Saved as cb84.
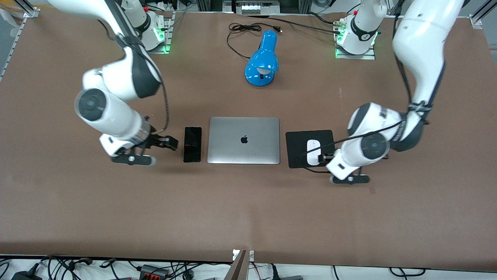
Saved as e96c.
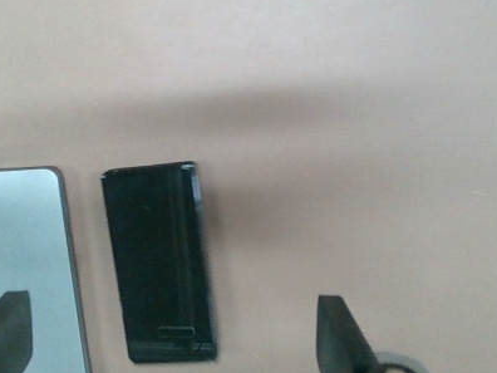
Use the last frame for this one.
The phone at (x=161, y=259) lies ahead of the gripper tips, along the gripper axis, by 196 mm.
